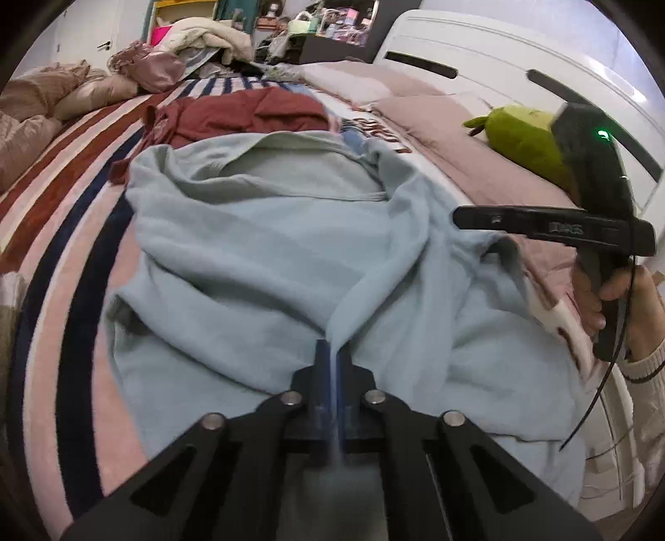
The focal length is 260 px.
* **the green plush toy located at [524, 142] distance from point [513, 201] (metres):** 0.190
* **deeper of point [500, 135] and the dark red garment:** point [500, 135]
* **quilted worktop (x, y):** no quilted worktop in view
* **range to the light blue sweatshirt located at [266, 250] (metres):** 0.170
